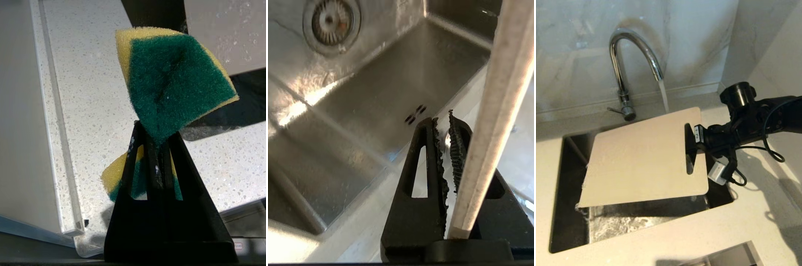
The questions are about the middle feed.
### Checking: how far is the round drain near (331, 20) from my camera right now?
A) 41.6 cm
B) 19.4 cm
A

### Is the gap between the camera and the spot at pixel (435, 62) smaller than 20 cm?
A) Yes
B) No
B

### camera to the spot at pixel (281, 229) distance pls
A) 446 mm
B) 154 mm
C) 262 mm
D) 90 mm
C

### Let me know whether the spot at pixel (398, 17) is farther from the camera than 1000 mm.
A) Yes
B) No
B

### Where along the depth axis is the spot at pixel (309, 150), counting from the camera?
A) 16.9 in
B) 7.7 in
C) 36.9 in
A

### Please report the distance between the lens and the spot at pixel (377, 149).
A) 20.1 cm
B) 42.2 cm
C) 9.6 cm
B

